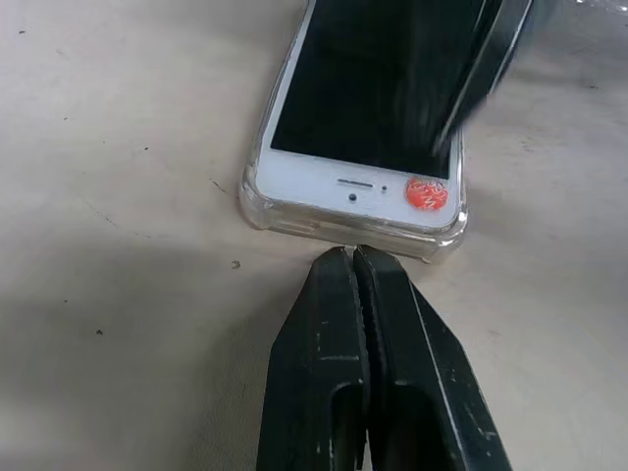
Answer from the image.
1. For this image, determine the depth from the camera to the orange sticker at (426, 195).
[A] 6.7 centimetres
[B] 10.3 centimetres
B
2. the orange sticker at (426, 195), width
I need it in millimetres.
11 millimetres
